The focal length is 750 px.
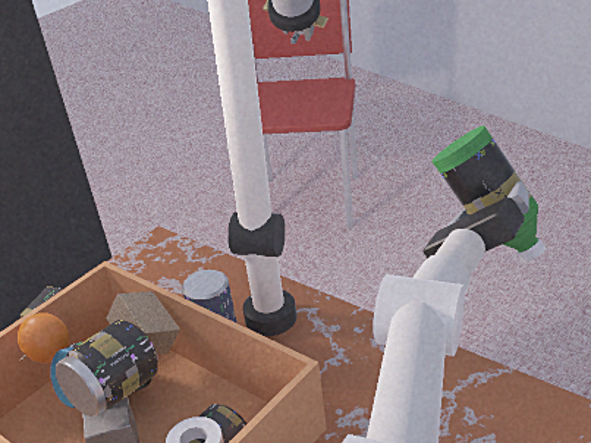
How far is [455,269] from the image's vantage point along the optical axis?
70.0 centimetres

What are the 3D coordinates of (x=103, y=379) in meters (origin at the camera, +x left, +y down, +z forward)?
(0.223, 0.184, 0.855)

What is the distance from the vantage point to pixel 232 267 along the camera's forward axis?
126.4 centimetres

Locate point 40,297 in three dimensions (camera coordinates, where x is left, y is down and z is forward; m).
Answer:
(0.385, 0.115, 1.115)

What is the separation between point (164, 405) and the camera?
3.313ft

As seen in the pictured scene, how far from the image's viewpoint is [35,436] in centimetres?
98.7

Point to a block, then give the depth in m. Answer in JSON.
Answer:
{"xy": [112, 434], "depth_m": 0.909}

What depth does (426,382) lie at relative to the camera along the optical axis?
541 millimetres

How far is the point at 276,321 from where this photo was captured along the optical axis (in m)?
1.09

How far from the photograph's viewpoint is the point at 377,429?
1.626 feet

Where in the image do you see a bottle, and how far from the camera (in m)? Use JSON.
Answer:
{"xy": [487, 184], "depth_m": 0.821}

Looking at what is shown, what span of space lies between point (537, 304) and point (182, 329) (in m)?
1.73

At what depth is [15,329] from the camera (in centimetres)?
100.2
